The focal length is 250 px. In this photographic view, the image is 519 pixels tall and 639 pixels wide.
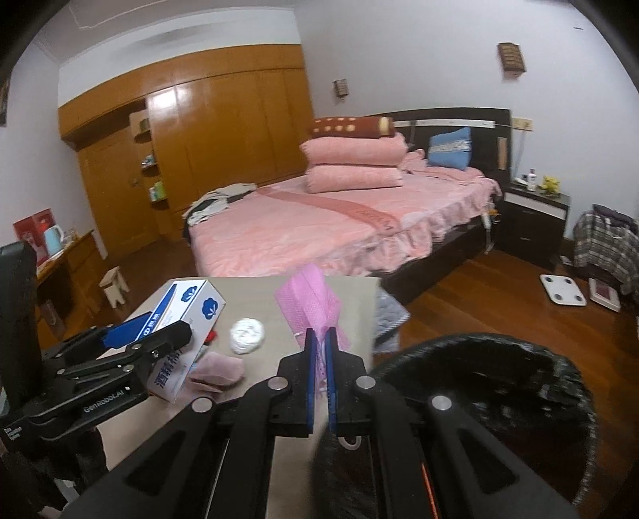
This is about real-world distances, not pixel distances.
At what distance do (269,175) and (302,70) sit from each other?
1828 mm

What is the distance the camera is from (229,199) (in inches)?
70.24

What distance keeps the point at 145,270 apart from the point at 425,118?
3294mm

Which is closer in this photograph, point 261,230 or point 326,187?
point 261,230

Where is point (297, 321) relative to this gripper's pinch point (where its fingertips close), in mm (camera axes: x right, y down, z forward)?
(-14, -7, 16)

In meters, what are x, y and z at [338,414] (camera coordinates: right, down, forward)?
(0.006, 0.045, 0.069)

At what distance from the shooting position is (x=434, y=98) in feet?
5.333

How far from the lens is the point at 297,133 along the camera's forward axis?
3.232 m

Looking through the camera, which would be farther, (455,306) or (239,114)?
(239,114)

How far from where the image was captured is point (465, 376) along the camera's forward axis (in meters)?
0.294

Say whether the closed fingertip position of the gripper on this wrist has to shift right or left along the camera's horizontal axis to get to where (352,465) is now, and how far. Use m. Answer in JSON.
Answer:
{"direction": "right", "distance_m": 0.034}

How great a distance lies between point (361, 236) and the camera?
883mm

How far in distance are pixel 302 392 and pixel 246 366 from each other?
297mm

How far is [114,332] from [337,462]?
0.235 m

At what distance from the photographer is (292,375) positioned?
0.290ft

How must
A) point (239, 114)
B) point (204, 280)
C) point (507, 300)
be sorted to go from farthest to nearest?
point (239, 114), point (507, 300), point (204, 280)

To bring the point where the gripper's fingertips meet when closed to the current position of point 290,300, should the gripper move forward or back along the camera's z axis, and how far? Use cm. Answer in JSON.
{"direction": "forward", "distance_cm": 2.5}

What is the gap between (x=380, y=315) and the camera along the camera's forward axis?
1.747ft

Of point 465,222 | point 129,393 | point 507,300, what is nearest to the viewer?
point 129,393

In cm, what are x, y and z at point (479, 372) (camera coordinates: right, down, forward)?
(23.3, 14.6, 28.1)

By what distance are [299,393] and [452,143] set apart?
2.042m

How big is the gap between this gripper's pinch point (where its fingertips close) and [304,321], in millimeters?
17

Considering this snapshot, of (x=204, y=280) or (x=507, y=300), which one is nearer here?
(x=204, y=280)

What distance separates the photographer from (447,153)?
154.5 centimetres

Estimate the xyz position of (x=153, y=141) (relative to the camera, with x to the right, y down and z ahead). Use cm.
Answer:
(-208.4, -164.5, 221.1)

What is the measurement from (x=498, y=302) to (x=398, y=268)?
62.1cm

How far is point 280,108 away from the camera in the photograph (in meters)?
2.939
